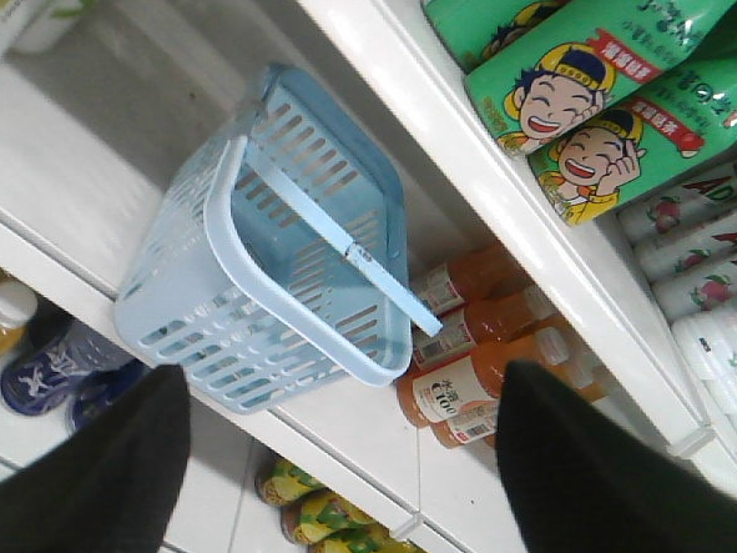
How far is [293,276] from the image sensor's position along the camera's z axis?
61.7 centimetres

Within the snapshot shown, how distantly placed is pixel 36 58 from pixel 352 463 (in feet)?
1.601

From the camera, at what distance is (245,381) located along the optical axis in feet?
1.543

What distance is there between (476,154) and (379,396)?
43.2 centimetres

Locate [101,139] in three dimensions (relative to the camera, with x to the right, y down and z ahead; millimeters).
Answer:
(-244, -125, 553)

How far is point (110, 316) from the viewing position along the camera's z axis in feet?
1.528

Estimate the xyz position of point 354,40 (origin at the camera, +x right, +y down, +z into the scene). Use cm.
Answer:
(-0.7, -12.3, 31.8)

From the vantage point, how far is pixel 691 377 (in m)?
0.593

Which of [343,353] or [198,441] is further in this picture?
[198,441]

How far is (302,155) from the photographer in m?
0.612

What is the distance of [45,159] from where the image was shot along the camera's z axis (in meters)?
0.491

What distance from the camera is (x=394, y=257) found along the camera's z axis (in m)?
0.554

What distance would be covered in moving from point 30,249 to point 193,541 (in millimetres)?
506

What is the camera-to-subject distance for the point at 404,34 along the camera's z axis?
12.60 inches

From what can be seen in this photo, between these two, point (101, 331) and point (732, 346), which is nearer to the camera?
point (101, 331)

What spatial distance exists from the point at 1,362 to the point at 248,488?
395 millimetres

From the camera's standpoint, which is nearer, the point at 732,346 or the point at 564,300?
the point at 564,300

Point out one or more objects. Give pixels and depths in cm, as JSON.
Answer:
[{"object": "basket", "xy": [276, 251], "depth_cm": 65.9}]
